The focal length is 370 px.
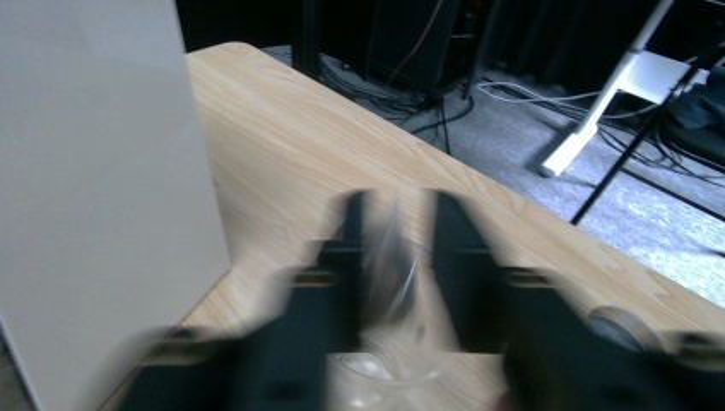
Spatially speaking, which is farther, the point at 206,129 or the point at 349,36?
the point at 349,36

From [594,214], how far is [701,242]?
13.65 inches

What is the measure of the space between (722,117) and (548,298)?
113.1 cm

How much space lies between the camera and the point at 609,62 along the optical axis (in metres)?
1.646

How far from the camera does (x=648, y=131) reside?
91.7 cm

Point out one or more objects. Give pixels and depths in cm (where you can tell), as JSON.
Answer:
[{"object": "box wall", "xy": [94, 187], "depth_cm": 14.2}, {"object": "cup", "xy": [394, 257]}]

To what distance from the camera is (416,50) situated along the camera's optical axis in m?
1.424

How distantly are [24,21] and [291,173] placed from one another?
24.3 centimetres

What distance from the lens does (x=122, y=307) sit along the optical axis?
0.180m

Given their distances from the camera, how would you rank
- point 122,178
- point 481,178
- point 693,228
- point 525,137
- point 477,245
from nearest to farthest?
point 477,245, point 122,178, point 481,178, point 693,228, point 525,137

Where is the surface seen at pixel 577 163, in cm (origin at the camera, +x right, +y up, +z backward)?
(85.1, 16.4, -146.2)

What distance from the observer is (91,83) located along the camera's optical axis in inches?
4.94

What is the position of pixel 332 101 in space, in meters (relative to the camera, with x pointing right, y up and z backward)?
(-0.035, 0.123, -0.442)

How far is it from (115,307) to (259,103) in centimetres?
29.4

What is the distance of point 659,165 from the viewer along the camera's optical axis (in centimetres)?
149.0

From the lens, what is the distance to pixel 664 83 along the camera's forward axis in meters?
1.272

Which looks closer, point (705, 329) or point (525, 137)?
point (705, 329)

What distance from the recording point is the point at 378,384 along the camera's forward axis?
0.712 feet
